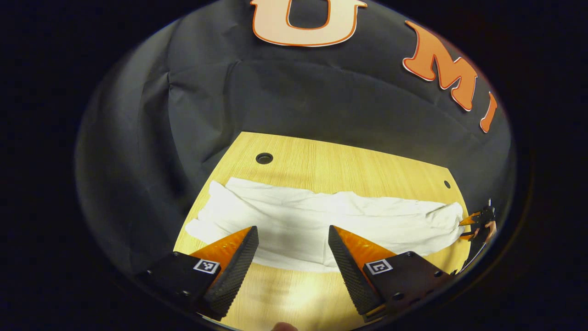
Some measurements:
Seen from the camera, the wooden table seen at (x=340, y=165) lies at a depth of 467 millimetres.
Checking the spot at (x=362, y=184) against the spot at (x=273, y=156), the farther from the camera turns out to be the spot at (x=273, y=156).
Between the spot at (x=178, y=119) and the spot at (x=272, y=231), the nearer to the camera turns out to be the spot at (x=272, y=231).
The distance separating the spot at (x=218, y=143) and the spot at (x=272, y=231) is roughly 393 millimetres.
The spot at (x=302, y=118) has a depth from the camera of 475 millimetres.
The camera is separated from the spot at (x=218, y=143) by 482 millimetres.
